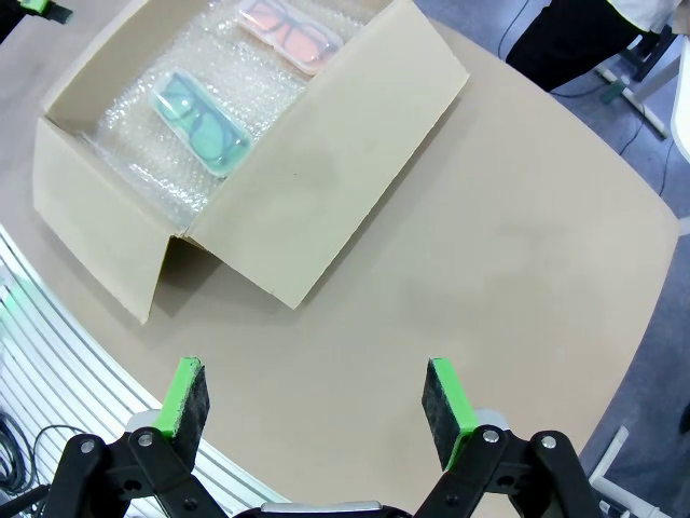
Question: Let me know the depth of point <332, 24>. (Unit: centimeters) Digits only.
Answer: 43.2

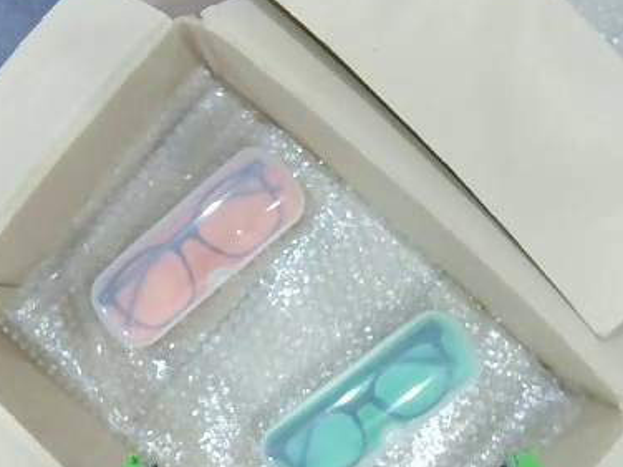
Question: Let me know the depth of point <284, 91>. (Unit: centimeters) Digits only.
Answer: 37.6

